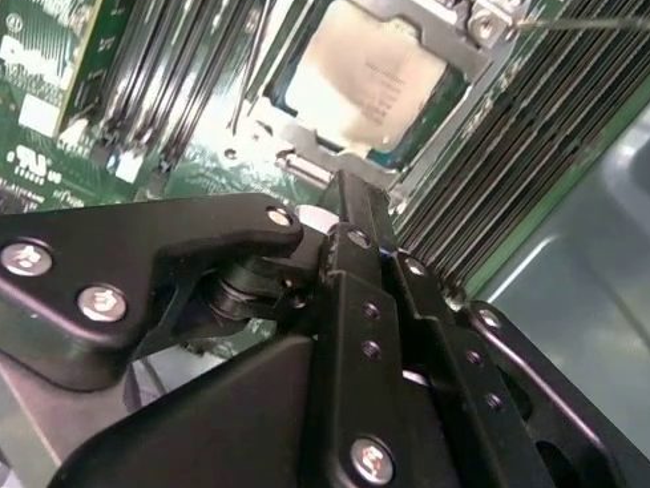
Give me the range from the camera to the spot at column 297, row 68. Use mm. ~175 mm
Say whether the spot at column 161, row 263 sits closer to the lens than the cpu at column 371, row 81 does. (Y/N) Y
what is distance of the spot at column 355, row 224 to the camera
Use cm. ~13.9 cm
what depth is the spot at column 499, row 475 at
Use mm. ~72 mm
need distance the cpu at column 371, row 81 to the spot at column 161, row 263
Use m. ~0.113 m
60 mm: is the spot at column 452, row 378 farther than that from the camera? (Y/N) Y
